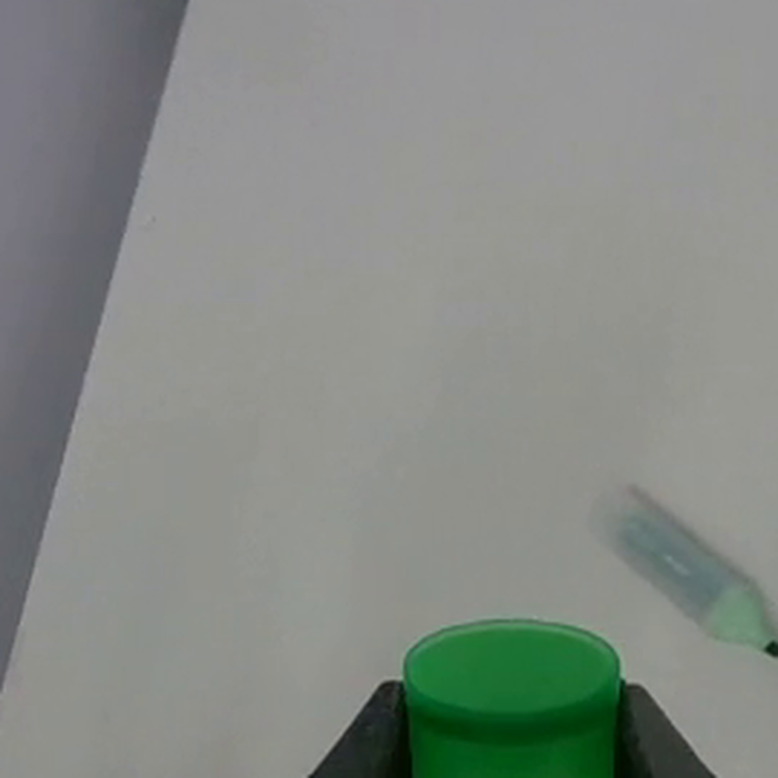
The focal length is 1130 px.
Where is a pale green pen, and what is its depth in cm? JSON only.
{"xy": [695, 571], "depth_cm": 43.7}
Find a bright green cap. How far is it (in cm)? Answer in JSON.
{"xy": [508, 770], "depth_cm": 13.1}
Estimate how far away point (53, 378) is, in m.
0.772
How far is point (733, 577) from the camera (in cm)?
42.9
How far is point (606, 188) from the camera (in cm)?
52.0
